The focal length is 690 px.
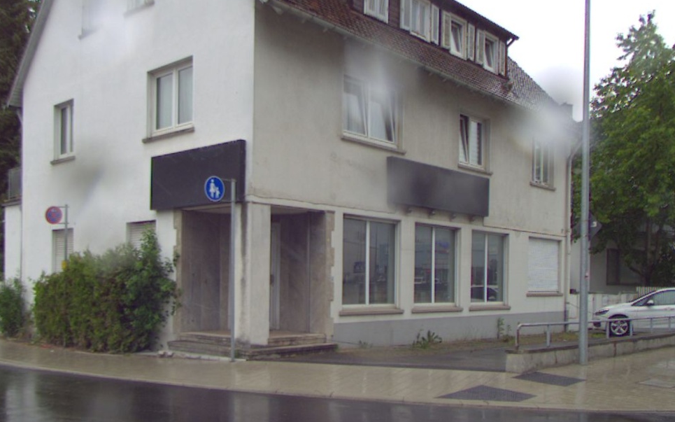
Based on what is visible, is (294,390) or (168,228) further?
(168,228)

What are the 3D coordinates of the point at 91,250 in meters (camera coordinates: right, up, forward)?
(-5.96, -0.89, 16.33)

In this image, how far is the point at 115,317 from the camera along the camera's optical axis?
14.1 meters

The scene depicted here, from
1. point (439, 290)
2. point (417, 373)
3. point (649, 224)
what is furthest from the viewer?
point (649, 224)

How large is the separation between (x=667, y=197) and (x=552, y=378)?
58.9 ft

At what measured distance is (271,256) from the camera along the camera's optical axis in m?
15.0

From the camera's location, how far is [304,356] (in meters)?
12.8

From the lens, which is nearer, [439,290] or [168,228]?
[168,228]

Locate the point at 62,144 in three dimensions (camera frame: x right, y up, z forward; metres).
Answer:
(-7.31, 1.72, 18.03)

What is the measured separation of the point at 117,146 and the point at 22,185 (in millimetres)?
4970

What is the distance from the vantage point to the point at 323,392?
31.4 ft

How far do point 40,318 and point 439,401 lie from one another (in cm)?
1132

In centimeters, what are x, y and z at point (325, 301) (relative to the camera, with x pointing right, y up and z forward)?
(-26, -178, 1423)

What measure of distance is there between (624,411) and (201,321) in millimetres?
8348

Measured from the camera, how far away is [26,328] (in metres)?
17.8

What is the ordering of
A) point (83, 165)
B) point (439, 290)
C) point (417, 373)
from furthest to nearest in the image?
point (439, 290) → point (83, 165) → point (417, 373)

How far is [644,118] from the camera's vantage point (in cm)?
2815

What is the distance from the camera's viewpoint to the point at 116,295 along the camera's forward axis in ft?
46.0

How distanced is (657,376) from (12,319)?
15.5 metres

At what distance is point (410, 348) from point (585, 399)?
551 centimetres

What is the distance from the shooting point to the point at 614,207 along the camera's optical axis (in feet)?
91.8

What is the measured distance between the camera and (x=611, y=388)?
1074 cm

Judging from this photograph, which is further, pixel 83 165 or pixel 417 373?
pixel 83 165
